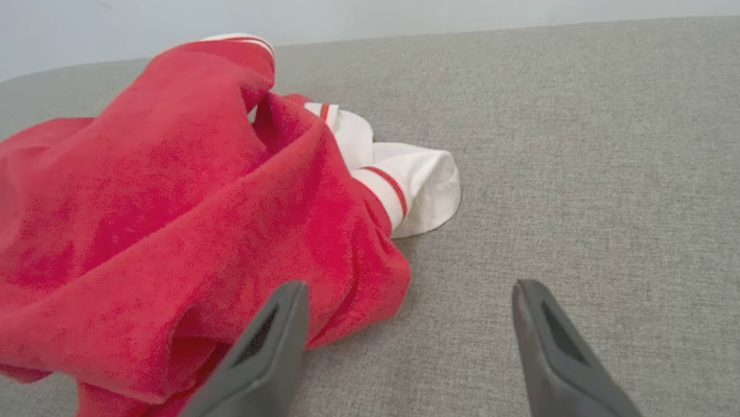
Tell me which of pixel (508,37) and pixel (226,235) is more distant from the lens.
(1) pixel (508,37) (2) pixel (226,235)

(1)

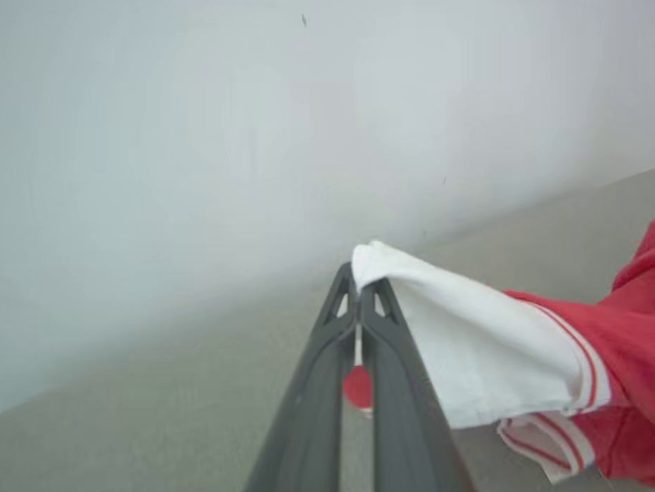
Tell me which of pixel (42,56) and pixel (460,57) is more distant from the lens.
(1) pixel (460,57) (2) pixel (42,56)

(1)

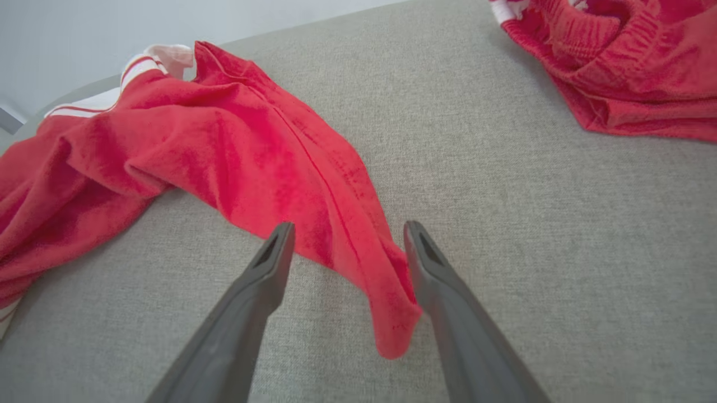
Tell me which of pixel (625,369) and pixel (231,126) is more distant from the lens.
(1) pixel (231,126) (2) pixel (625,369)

(1)

